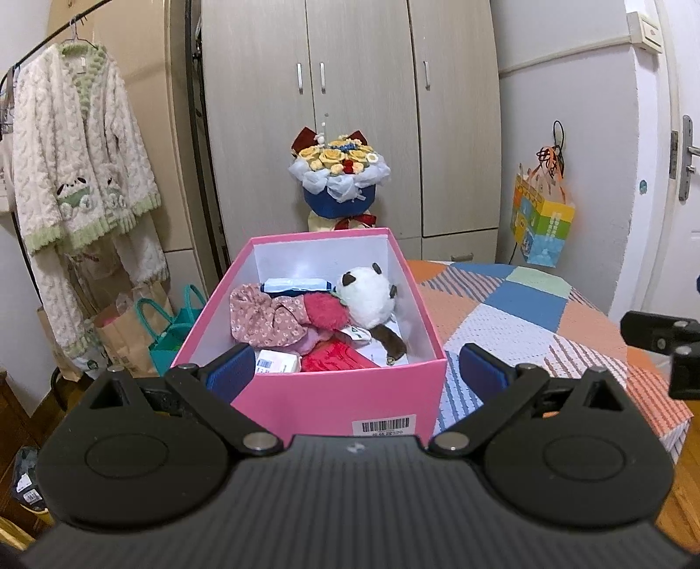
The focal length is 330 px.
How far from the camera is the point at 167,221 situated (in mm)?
1112

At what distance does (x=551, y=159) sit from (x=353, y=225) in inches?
24.16

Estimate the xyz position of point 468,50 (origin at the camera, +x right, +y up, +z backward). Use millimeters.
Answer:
(416, 792, -932)

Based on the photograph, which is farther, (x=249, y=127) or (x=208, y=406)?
(x=249, y=127)

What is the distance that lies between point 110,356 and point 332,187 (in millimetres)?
956

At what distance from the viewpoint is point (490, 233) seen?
1.243m

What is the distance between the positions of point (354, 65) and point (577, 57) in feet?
2.282

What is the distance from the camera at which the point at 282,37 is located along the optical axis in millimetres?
834

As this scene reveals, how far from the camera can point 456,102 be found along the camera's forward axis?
1.010 metres

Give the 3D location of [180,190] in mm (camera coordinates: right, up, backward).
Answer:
(-648, 296, -1074)

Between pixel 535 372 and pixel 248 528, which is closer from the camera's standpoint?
pixel 248 528

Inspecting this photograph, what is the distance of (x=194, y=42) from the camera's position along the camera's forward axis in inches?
33.54

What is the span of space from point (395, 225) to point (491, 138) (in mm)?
504

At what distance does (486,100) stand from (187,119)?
113.3 cm

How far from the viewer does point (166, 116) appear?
947 mm

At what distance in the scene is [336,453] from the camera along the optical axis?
0.174ft

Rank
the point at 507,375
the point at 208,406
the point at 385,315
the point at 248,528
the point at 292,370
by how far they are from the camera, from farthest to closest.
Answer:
1. the point at 385,315
2. the point at 292,370
3. the point at 507,375
4. the point at 208,406
5. the point at 248,528

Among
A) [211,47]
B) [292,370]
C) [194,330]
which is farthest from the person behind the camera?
[211,47]

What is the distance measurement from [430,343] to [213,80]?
103.1 centimetres

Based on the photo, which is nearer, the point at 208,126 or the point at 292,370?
the point at 292,370

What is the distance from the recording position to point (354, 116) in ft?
3.227

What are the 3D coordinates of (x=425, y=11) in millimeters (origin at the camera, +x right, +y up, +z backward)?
(249, 898, -853)

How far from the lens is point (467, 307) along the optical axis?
1.503 feet
